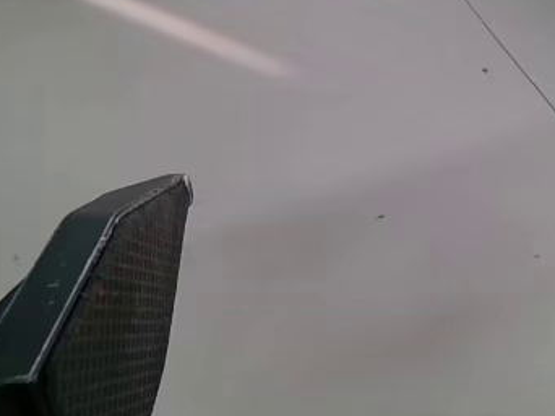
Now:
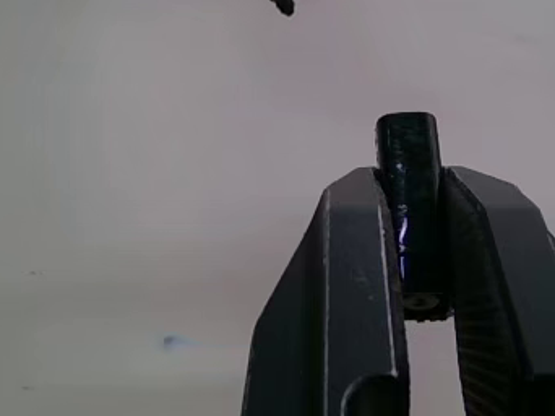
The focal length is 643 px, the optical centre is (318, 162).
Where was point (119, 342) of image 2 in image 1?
hidden
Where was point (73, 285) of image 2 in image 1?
hidden
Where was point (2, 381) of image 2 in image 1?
hidden
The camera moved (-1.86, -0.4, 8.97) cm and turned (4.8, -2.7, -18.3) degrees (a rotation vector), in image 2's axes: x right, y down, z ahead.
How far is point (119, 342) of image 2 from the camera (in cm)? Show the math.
Same point in image 1: hidden, so can't triangulate
Depth by eye: about 14.7 cm
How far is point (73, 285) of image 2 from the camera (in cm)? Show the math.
Same point in image 1: hidden, so can't triangulate
Depth by eye: about 15.1 cm
